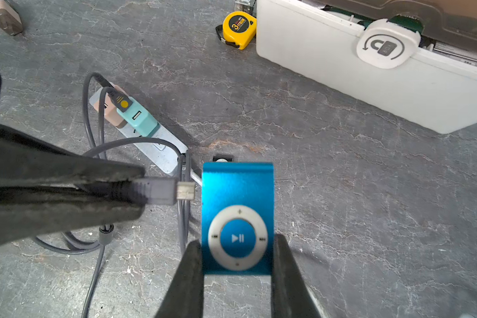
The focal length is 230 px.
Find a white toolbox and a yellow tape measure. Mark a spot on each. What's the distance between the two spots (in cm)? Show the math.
White toolbox: pixel (447, 94), depth ≈ 26.7 cm
Yellow tape measure: pixel (240, 23), depth ≈ 39.5 cm
Difference across the image ≈ 26.7 cm
Depth difference = 39.5 − 26.7 = 12.8 cm
Distance = √(difference across the image² + depth difference²) = √(26.7² + 12.8²) = 29.6 cm
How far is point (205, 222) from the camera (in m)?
0.089
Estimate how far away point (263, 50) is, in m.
0.377
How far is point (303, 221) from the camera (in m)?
0.308
